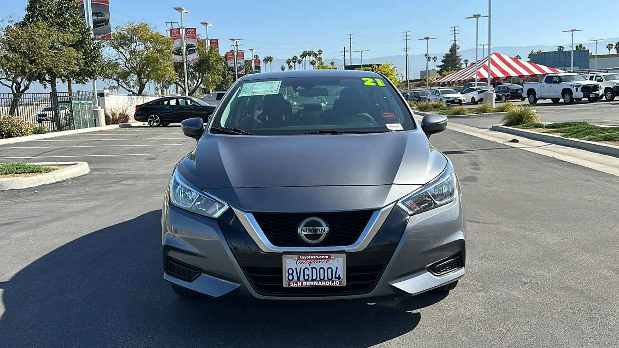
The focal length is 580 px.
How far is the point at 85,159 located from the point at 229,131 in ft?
34.3

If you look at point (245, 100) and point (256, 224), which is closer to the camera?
point (256, 224)

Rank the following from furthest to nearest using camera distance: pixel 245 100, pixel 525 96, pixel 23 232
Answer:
pixel 525 96, pixel 23 232, pixel 245 100

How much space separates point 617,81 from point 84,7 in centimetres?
3268

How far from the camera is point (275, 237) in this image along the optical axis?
3.15 metres

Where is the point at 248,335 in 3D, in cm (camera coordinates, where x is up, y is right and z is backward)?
(-96, -37, -341)

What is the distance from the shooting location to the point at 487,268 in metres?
4.59

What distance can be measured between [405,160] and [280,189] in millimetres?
890

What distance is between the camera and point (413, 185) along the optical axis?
11.2 ft

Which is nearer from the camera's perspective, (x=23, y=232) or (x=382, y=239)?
(x=382, y=239)

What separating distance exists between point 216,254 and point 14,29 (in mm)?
27580

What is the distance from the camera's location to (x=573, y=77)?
36.9 metres

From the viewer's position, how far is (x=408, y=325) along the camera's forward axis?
11.5 ft

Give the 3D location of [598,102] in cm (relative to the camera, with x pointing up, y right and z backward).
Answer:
(456, 1835, -3672)

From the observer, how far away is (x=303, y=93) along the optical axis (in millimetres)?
5054

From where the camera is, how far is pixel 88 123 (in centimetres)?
2832

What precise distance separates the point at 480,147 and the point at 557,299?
10969 millimetres

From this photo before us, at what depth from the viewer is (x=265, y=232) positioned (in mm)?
3161

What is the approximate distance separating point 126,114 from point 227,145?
31474mm

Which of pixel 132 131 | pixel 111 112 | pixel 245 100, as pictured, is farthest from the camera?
pixel 111 112

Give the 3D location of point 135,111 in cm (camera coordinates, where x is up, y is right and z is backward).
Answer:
(309, -863, -2862)

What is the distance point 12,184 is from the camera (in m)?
9.37

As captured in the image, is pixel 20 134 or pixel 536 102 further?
pixel 536 102
